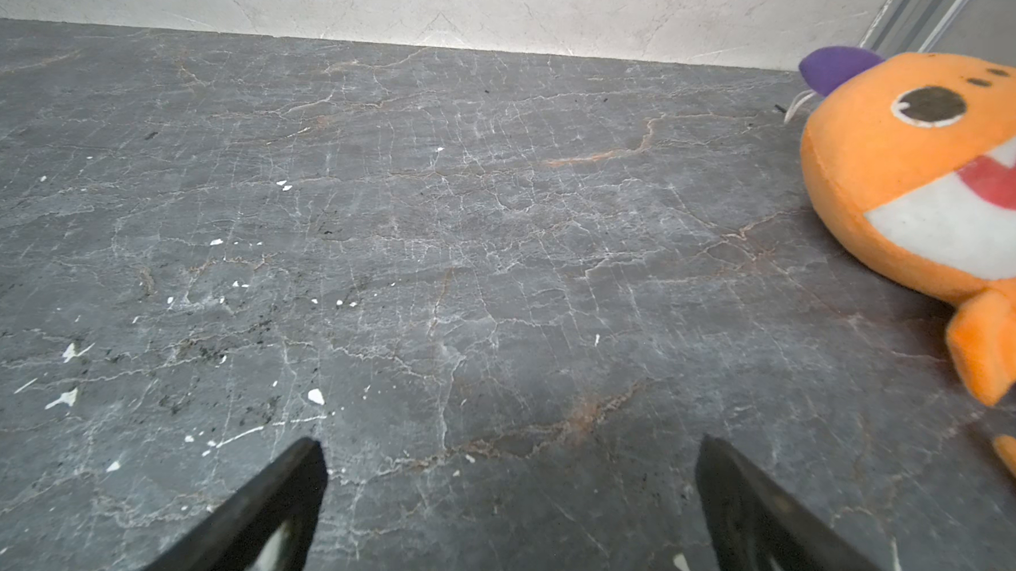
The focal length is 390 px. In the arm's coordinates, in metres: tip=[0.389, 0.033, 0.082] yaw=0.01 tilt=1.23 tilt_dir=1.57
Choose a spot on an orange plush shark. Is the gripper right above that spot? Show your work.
Orange plush shark: pixel (951, 189)
Spot straight below the gripper: (514, 516)
Gap right in the picture ≈ 0.177 m
Gap up in the picture ≈ 0.096 m
Picture right, in the arm's axes = (cos(yaw), sin(yaw)) = (cos(0.01), sin(0.01)) = (1.000, 0.010)
Picture up, in the arm's axes = (-sin(yaw), cos(yaw)) = (-0.010, 1.000)
Move = gap right × picture right + gap up × picture up = 0.177 × (1.000, 0.010) + 0.096 × (-0.010, 1.000) = (0.176, 0.098) m
Target = tip + move = (0.389, 0.033) + (0.176, 0.098) = (0.565, 0.131) m
Distance to move = √(0.176² + 0.098²) = 0.201 m
Lined up (within 0.02 m)? 0.201 ≥ 0.02, so no
